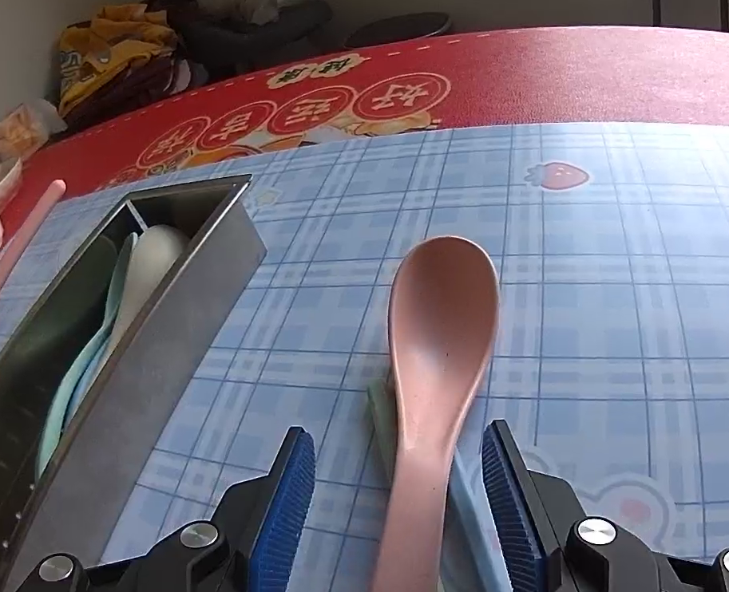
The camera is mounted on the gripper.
<question>What distance is there between the spot at (x=509, y=152) and the spot at (x=386, y=453)? I need it in centimeters. Round it.</question>
<answer>The distance is about 17 cm.</answer>
<question>What's the additional depth of the spot at (x=162, y=254) compared with the spot at (x=386, y=453)? I need it in centimeters. Round it.</question>
<answer>7 cm more distance.</answer>
<question>Need the closer of the spot at (x=31, y=233) and the spot at (x=331, y=132) to the camera.</question>
<answer>Looks like the spot at (x=31, y=233).</answer>
<question>Is the spot at (x=456, y=9) more than 200 cm from where the picture was taken?</question>
<answer>No</answer>
<question>I'm trying to tell which is farther from the camera, the spot at (x=509, y=152) or the spot at (x=387, y=384).</question>
<answer>Probably the spot at (x=509, y=152).</answer>
<question>In the actual world, the spot at (x=387, y=384) is how far from the spot at (x=31, y=233)? I need it in centimeters. Round it.</question>
<answer>roughly 15 cm</answer>
